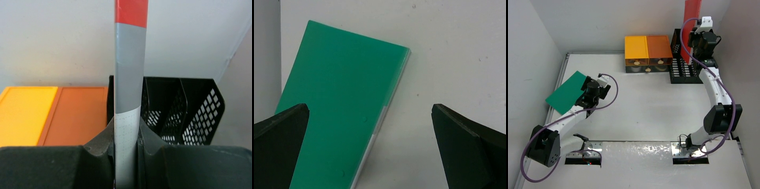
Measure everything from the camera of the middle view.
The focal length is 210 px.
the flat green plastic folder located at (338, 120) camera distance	317 mm
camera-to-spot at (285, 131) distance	114 mm
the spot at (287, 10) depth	452 mm
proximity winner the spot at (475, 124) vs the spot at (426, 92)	The spot at (475, 124)
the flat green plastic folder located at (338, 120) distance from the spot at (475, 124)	242 mm
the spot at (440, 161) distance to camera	251 mm
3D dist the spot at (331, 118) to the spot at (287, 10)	290 mm
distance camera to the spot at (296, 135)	129 mm
